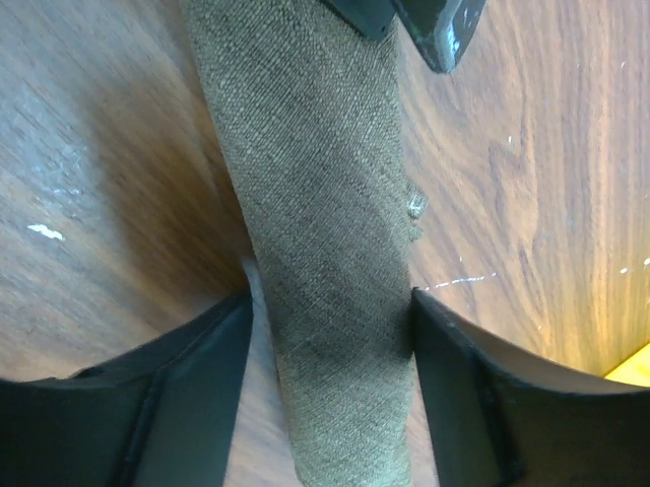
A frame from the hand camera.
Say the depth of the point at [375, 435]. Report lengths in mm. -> 150 mm
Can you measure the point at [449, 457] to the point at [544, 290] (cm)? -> 14.7 cm
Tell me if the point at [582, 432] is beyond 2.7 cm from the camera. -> yes
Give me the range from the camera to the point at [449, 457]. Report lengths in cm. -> 10.0 cm
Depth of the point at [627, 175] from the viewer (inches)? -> 7.7 in
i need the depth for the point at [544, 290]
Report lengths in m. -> 0.216 m
